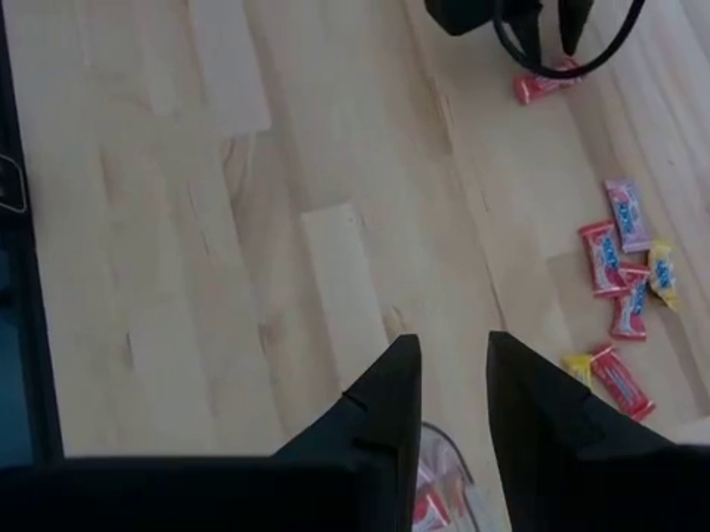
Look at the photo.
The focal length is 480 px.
Judging by eye, the spot at (343, 144) is 40.0 centimeters from the camera.
From the lens, the spot at (465, 182) is about 39.1 centimeters away.
The range from the camera to the spot at (475, 56) is 41.5 centimeters.
Of the spot at (417, 510) and the spot at (352, 74), the shallower in depth is the spot at (417, 510).
From the lens, the spot at (207, 90) is about 41.3 centimeters away.
The spot at (336, 68) is at a depth of 41.5 centimeters.
